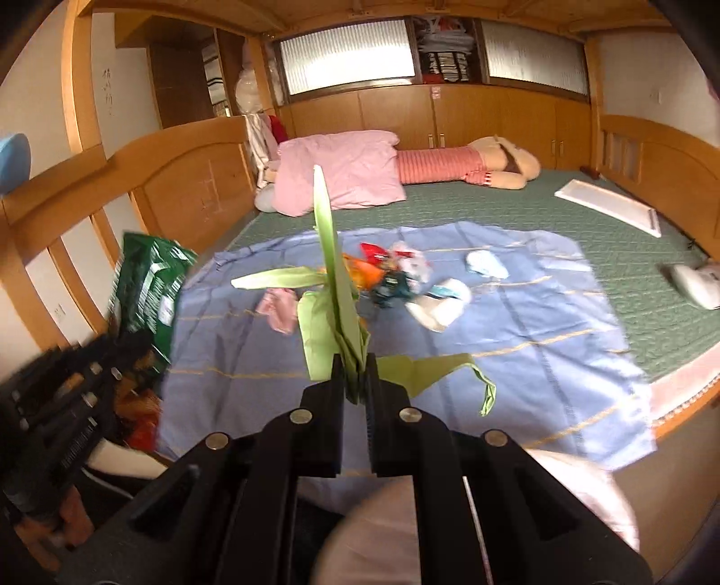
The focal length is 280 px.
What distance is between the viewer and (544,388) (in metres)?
0.30

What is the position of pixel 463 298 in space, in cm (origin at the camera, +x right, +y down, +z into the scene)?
(17.6, 1.0, 43.2)

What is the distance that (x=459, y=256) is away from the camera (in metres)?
0.60

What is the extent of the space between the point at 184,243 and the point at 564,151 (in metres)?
1.96

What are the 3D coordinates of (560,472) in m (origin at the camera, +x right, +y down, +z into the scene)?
(0.176, 0.155, 0.151)

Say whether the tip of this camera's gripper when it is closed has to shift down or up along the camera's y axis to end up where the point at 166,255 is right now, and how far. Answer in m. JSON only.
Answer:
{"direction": "up", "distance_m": 0.059}

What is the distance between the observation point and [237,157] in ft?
3.25

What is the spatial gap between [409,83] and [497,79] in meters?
0.51

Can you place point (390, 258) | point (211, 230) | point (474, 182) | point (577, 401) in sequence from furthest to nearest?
1. point (474, 182)
2. point (211, 230)
3. point (390, 258)
4. point (577, 401)

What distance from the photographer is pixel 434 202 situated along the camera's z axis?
905mm

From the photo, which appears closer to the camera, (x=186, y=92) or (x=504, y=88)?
(x=504, y=88)

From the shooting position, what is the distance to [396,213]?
2.840ft

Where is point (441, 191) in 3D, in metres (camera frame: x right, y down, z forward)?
(0.333, -0.397, 0.998)

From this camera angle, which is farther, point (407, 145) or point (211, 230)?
point (407, 145)

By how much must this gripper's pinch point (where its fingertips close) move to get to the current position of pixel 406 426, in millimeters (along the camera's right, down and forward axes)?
(14, 3, -54)

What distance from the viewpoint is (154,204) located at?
1.928ft

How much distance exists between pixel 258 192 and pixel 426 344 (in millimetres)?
1046

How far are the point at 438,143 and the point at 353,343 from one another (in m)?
1.51

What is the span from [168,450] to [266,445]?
419 mm

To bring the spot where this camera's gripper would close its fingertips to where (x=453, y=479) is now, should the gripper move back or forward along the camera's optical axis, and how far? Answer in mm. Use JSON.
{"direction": "back", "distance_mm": 76}

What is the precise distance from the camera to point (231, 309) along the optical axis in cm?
56.9

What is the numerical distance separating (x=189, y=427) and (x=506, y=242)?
768 millimetres

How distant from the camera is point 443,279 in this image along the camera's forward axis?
540mm

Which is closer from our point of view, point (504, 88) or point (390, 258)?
point (390, 258)

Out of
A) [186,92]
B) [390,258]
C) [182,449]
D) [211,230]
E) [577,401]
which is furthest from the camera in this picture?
[186,92]

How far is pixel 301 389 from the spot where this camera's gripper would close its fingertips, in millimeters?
287

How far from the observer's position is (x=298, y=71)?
118.4 cm
